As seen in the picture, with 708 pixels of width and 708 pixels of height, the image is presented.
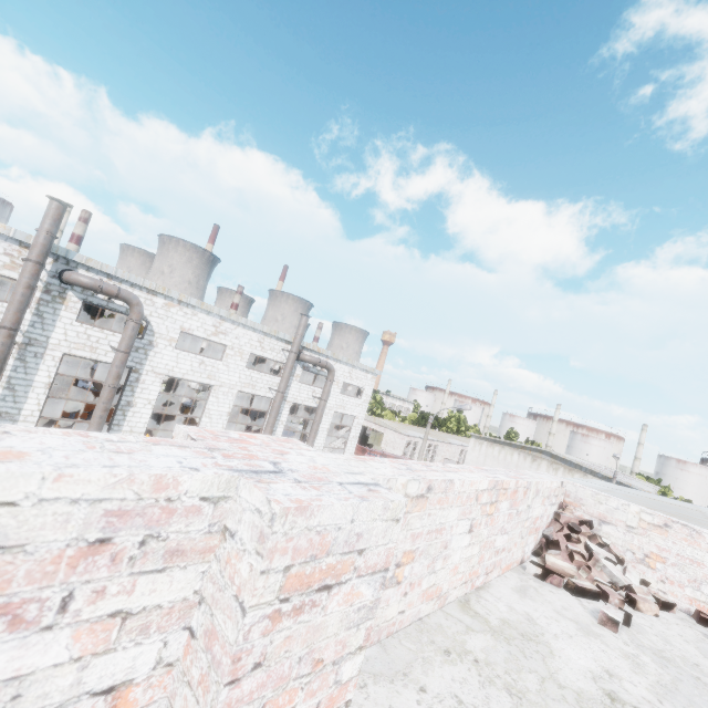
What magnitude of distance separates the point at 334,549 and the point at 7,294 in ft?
125

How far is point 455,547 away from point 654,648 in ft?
5.79

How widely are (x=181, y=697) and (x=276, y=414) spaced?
2315cm

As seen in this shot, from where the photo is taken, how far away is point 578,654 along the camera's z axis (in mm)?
2125

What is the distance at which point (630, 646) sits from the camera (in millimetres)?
2412

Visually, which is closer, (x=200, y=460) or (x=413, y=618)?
(x=200, y=460)

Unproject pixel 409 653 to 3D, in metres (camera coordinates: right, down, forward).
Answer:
(0.27, 1.43, 1.69)

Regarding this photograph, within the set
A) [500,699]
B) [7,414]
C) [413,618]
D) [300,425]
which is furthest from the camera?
[300,425]

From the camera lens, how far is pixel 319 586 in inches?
40.2

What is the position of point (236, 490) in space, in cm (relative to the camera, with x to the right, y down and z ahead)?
(-33, 39, 100)

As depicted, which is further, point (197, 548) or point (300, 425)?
point (300, 425)

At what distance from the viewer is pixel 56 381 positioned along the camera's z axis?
30.5 metres

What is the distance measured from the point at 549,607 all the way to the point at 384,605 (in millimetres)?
1741

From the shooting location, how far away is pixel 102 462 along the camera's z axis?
0.81 m

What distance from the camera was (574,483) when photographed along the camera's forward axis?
4211 millimetres

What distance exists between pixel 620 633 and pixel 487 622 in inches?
48.6

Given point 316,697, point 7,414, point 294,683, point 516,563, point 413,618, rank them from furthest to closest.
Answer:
point 7,414 → point 516,563 → point 413,618 → point 316,697 → point 294,683

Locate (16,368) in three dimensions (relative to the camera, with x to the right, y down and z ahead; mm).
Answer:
(-14328, 633, 15008)

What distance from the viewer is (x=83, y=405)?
28219 mm

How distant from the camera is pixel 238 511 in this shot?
0.97 metres

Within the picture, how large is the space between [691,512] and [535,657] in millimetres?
14282

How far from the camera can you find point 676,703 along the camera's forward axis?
1.95m

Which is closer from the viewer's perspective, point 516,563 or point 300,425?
point 516,563
